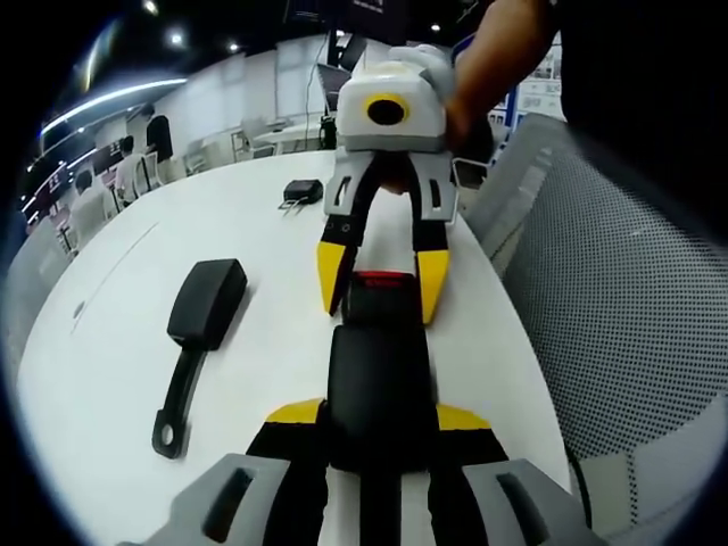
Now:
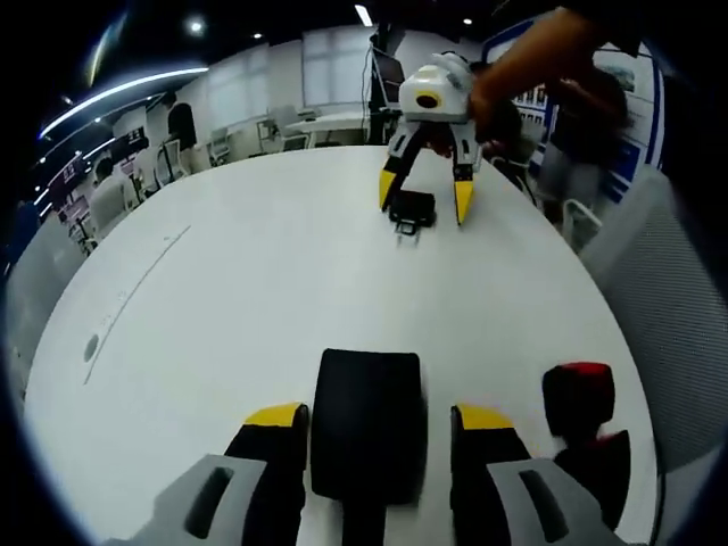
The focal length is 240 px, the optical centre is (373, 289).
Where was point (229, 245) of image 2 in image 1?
[181, 226]
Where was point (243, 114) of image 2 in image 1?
[218, 125]
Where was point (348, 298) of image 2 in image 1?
[240, 245]
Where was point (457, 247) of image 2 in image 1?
hidden
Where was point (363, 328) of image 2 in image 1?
[241, 258]
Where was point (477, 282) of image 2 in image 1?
hidden
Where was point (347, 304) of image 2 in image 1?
[238, 248]
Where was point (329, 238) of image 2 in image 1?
[244, 215]
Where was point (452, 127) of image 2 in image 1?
moved
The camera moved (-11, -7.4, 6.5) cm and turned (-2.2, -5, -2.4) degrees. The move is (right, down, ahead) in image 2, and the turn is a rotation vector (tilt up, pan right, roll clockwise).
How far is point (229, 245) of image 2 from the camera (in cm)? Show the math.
Match in image 1: (181, 226)
Lens distortion: too large to triangulate
Estimated depth ~ 24.6 cm
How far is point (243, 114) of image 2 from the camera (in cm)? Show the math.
Match in image 1: (218, 125)
Lens distortion: too large to triangulate
Estimated depth ~ 295.5 cm
